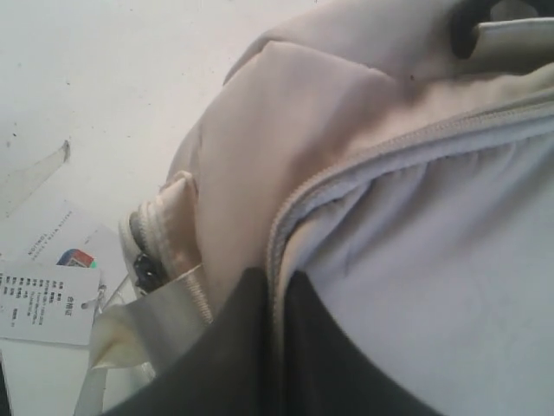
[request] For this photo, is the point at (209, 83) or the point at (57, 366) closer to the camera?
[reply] The point at (57, 366).
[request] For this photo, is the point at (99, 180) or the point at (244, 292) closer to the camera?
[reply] The point at (244, 292).
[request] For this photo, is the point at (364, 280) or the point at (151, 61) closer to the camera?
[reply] The point at (364, 280).
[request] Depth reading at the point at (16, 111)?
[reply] 32.7 centimeters.
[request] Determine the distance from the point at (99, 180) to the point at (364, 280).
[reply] 22.8 centimeters.
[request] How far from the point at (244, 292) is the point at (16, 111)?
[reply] 30.6 centimeters.
